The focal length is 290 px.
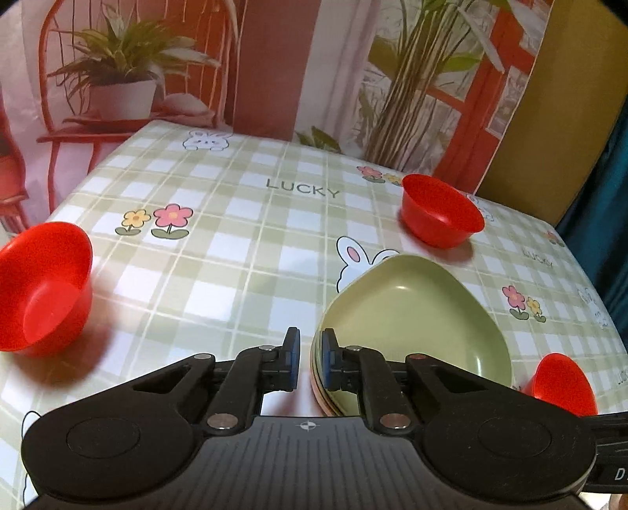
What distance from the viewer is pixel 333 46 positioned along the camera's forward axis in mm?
363

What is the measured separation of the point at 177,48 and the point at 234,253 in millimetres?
379

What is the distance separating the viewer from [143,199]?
0.282 metres

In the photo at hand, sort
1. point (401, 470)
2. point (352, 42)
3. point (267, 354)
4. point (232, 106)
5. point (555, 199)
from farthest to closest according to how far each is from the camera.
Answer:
point (555, 199) > point (232, 106) > point (352, 42) > point (267, 354) > point (401, 470)

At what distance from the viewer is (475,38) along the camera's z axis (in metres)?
0.313

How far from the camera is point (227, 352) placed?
19.3 centimetres

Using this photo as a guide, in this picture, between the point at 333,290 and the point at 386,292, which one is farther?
the point at 333,290

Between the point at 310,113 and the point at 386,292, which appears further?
the point at 310,113

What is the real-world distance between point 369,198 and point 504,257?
0.224 m

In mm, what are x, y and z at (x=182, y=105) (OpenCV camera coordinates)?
(-227, -288, 439)

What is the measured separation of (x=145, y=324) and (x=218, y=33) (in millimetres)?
428

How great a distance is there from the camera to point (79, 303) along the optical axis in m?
0.138

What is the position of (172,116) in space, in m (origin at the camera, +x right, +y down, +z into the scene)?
(-0.252, -0.276, 0.454)

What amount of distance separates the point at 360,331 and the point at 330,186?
0.811 ft

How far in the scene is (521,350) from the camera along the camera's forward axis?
0.817ft

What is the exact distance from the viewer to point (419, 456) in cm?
4.8

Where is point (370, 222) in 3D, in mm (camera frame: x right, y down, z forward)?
(73, -50, 338)

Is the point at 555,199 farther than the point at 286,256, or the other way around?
the point at 555,199

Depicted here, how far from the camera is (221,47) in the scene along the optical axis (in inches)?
13.98

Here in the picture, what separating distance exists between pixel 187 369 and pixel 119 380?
123 millimetres

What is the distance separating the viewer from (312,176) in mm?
387

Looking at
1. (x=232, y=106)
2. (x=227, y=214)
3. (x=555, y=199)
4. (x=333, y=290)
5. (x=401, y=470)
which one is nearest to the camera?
(x=401, y=470)

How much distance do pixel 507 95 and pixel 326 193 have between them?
15.98 inches
